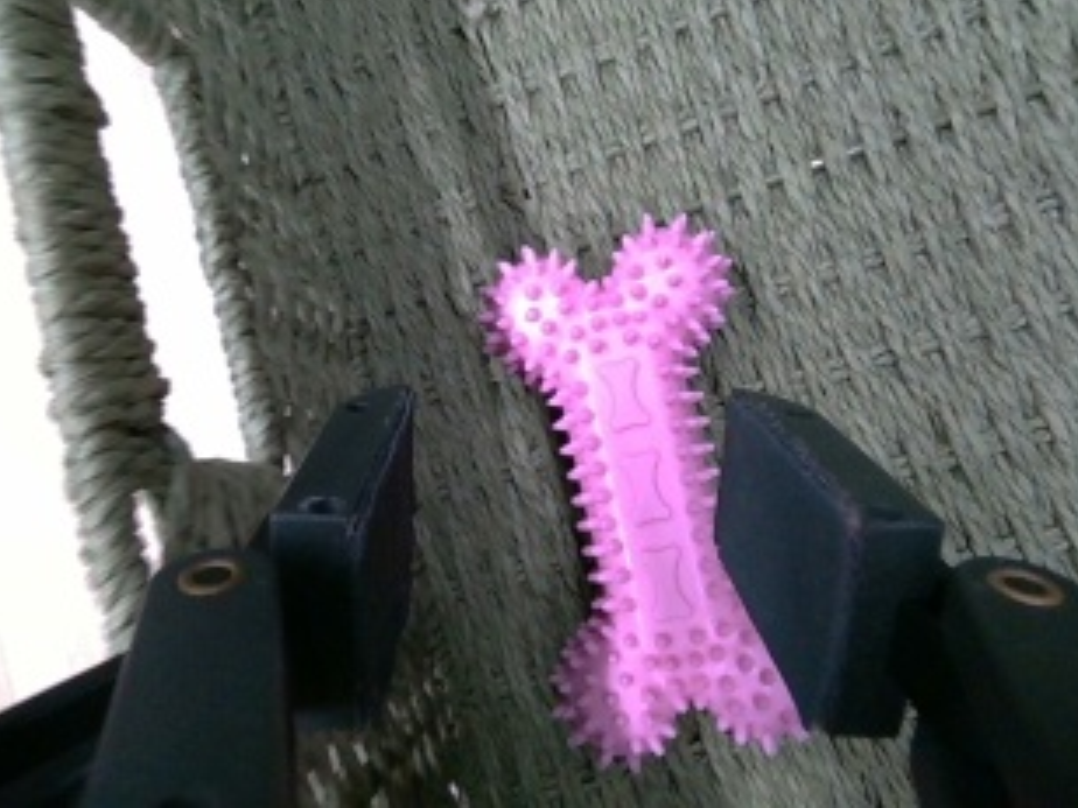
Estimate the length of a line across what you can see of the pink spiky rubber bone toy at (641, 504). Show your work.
Physical size ≈ 9.3 cm
Endpoints: (605, 281), (676, 716)
Size in the image = √((676 − 605)² + (716 − 281)²) = 441 px
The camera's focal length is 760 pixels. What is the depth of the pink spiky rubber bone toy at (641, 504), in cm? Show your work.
Depth = focal length × physical size / size in the image = 760 × 9.3 / 441 = 16.0 cm
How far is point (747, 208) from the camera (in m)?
0.191
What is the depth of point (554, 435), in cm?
19.5
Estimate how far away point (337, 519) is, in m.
0.070
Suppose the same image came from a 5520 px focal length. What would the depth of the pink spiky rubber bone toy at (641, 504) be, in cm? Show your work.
Depth = focal length × physical size / size in the image = 5520 × 9.3 / 441 = 116.4 cm
